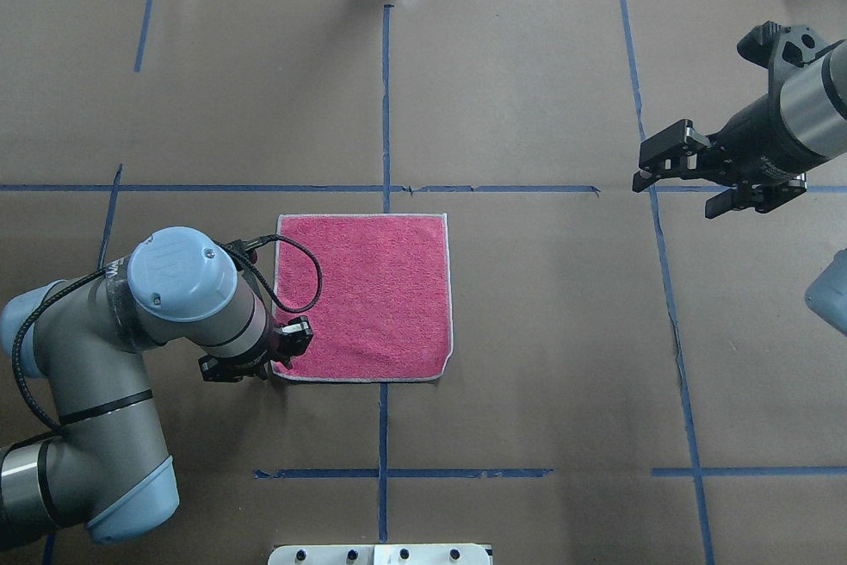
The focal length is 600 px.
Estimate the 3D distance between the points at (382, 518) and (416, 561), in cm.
6.2
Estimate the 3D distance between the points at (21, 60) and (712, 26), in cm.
114.1
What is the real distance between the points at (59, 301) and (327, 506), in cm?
41.1
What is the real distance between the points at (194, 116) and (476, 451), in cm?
64.9
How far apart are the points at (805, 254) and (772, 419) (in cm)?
24.6
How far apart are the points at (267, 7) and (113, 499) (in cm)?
82.1
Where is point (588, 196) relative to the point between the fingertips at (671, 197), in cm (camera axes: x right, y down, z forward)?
-1.6, -2.6, 23.9
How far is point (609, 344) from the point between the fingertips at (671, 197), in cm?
24.5
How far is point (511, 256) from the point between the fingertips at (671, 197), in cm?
25.2
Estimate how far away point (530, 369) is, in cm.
80.2
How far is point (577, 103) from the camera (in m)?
0.95
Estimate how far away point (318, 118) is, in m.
0.94
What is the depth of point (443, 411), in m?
0.79
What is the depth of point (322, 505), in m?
0.74
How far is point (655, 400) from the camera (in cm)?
79.1
